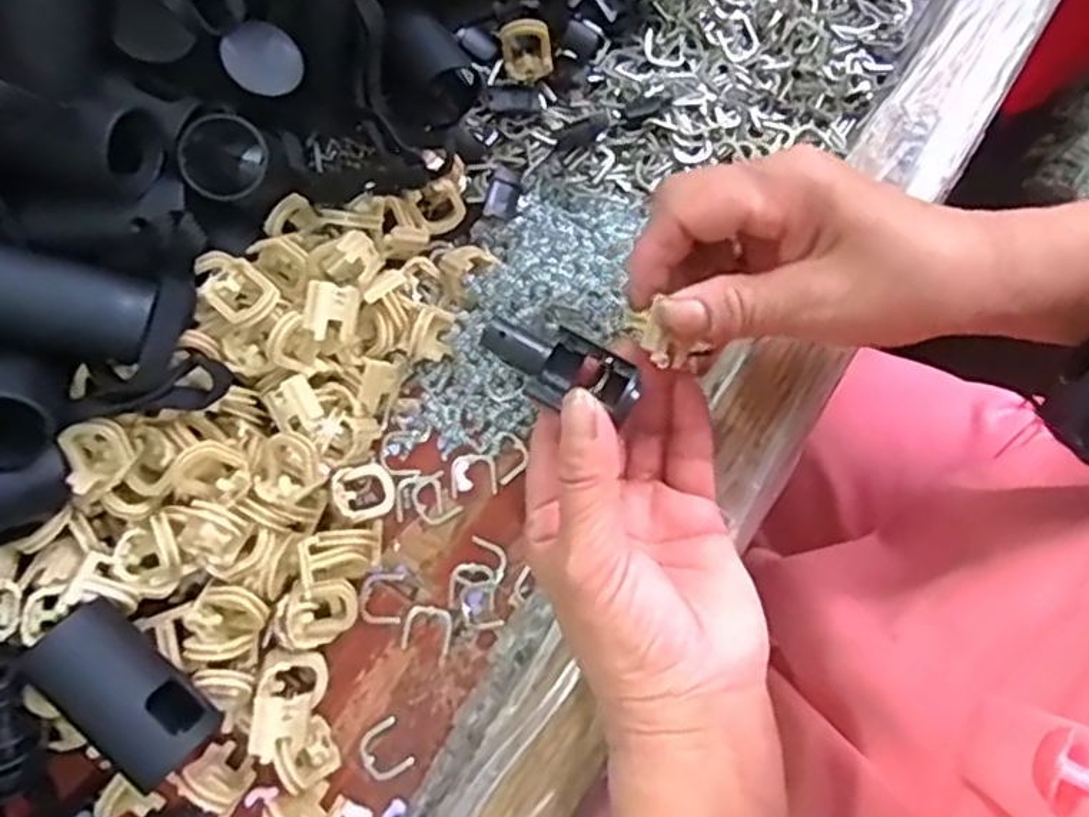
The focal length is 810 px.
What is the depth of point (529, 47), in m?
0.36
